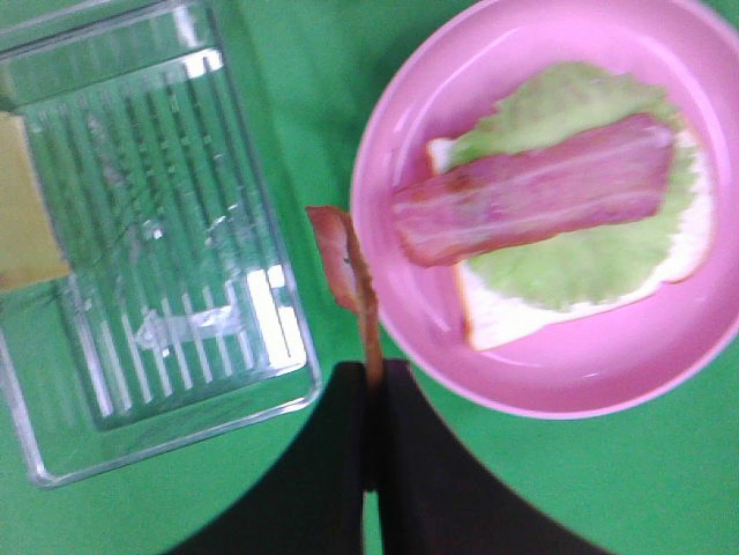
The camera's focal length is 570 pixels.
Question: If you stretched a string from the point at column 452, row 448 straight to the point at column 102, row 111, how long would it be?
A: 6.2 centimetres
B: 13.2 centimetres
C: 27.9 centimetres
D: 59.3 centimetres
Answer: C

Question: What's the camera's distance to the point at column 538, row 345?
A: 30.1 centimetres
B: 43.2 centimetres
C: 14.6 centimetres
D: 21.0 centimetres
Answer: A

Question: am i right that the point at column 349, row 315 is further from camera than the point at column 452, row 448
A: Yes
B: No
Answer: A

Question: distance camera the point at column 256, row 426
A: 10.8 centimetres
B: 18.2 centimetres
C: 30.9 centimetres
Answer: C

